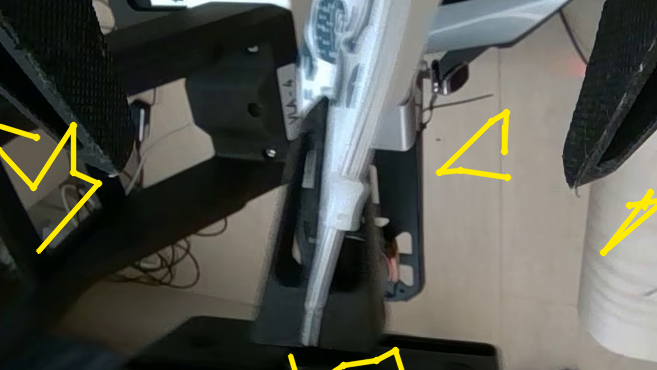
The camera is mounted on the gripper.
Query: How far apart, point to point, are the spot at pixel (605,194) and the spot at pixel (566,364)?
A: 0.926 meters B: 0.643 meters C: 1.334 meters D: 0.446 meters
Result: C
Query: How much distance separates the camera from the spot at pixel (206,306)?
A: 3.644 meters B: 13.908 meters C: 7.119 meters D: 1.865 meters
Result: D
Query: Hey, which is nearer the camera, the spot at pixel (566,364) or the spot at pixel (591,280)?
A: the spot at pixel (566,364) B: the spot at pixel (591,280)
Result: B
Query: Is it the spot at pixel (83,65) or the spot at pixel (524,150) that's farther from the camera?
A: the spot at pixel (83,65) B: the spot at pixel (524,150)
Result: B
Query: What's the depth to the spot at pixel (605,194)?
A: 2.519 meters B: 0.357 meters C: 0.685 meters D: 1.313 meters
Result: B
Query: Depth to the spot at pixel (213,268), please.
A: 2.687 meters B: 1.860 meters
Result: B
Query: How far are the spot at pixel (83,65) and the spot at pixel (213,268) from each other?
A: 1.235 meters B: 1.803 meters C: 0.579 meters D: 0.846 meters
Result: B
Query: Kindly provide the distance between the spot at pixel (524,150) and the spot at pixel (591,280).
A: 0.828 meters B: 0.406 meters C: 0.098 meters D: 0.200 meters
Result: A
